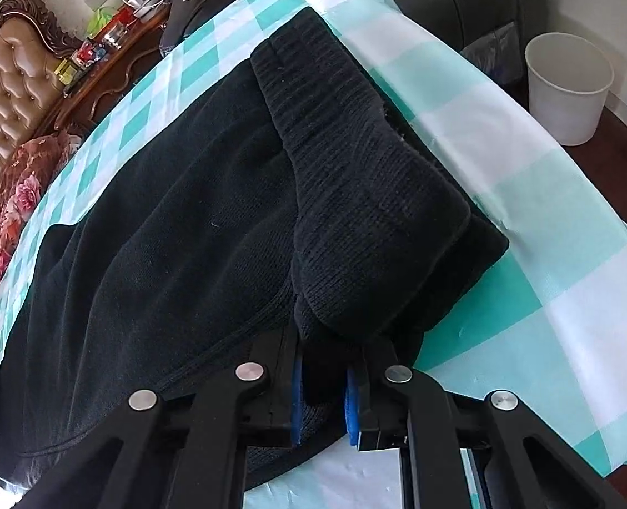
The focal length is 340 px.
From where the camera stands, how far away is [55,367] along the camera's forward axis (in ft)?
0.791

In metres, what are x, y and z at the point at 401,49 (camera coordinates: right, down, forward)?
(0.058, -0.135, 0.190)

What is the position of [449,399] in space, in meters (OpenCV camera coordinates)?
(0.033, 0.036, 0.074)

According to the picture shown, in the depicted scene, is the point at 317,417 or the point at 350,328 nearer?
the point at 350,328

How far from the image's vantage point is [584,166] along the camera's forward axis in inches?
25.91

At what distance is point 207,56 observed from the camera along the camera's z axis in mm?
341

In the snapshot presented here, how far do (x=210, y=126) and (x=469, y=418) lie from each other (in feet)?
0.752

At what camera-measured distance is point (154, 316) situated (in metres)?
0.179

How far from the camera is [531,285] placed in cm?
11.5

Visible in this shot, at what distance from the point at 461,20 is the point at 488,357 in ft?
2.376

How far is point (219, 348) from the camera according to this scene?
6.11 inches

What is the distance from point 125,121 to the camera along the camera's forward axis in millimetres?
396

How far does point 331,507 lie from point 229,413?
9.9cm

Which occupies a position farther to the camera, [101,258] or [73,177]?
[73,177]

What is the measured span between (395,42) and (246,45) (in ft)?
0.584

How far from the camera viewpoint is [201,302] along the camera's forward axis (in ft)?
0.558

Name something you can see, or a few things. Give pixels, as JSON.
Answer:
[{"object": "white bin", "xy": [569, 88]}, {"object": "floral blanket", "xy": [8, 210]}]

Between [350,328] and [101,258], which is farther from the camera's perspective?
[101,258]
